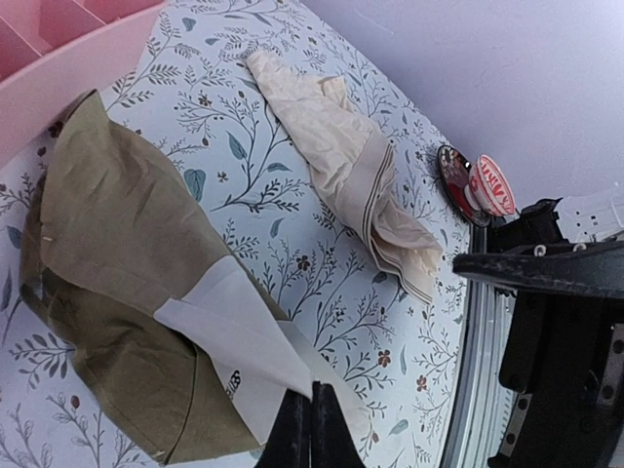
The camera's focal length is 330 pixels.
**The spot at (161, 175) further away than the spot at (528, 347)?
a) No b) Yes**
b) Yes

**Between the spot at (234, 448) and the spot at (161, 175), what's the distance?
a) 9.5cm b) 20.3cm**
b) 20.3cm

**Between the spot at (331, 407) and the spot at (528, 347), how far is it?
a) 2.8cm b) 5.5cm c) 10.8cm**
c) 10.8cm

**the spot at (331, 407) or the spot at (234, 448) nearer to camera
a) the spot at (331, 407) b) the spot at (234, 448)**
a) the spot at (331, 407)

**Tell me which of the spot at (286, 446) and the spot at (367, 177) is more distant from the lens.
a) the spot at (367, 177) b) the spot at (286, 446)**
a) the spot at (367, 177)

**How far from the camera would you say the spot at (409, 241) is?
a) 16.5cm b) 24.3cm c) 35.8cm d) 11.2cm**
c) 35.8cm

